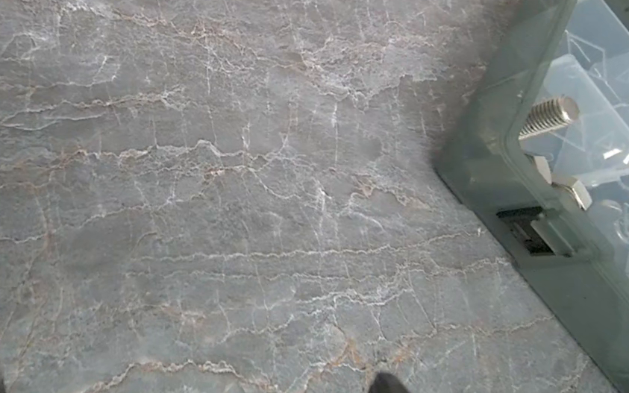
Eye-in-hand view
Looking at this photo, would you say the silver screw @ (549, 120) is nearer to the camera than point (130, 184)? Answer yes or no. No.
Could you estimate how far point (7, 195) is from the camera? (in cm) About 15.7 centimeters.
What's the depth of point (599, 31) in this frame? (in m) About 0.332 meters.
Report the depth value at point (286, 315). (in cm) About 22.2 centimeters.
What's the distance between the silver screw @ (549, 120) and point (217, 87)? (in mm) About 169 millimeters.
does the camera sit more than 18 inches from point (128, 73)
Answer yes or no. No.
